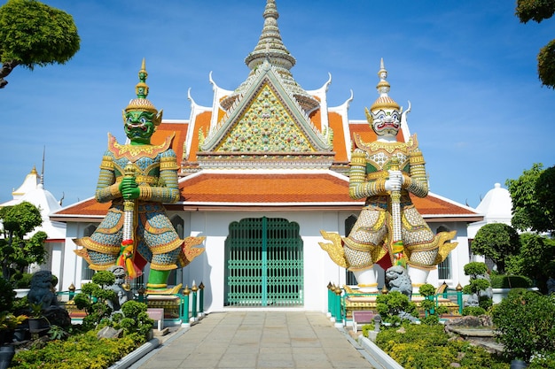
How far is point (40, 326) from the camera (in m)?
8.250
